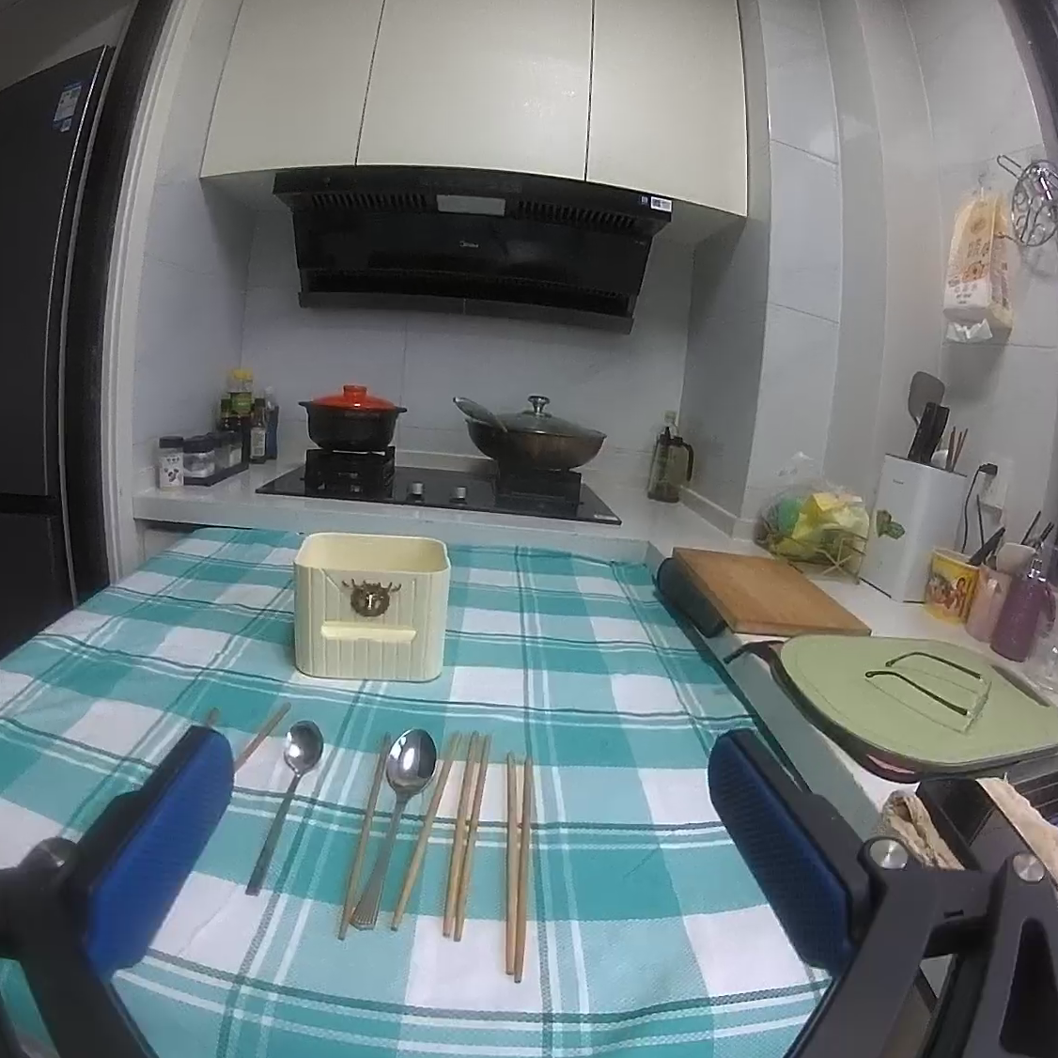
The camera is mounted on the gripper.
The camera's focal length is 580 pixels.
Of the wooden cutting board at 757,593 and the red-lidded pot at 350,419, the shallower in depth is the wooden cutting board.
In reality, the red-lidded pot at 350,419 is 20.1 cm wide.
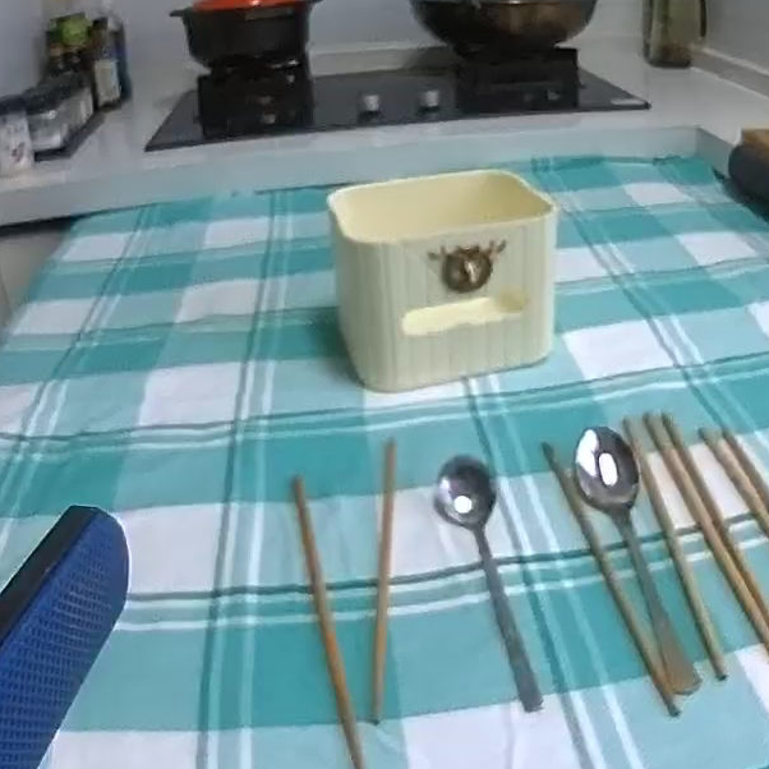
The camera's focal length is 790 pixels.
In reality, the cream utensil holder at 441,261 is 16.0 cm wide.
